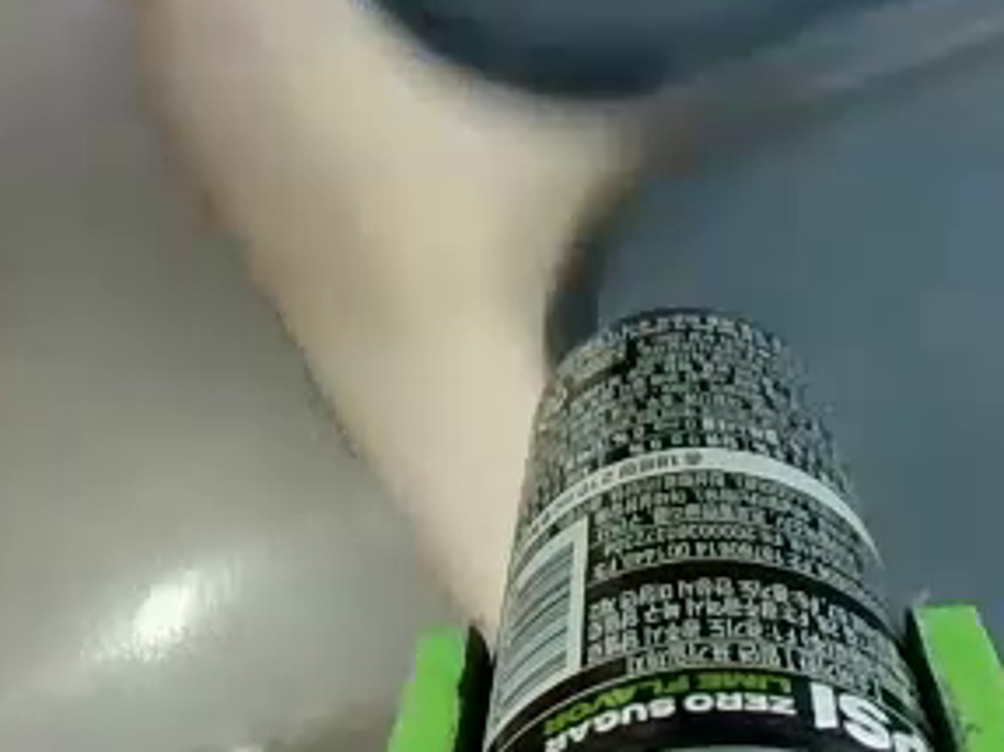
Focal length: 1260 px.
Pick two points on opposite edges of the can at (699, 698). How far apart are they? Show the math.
Physical size ≈ 4.5 cm
Opposite edges: (496, 671), (933, 730)
Size in the image = √((933 - 496)² + (730 - 671)²) = 441 px
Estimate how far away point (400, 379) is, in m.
0.329
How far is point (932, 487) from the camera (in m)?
0.366
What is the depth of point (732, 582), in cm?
12.7
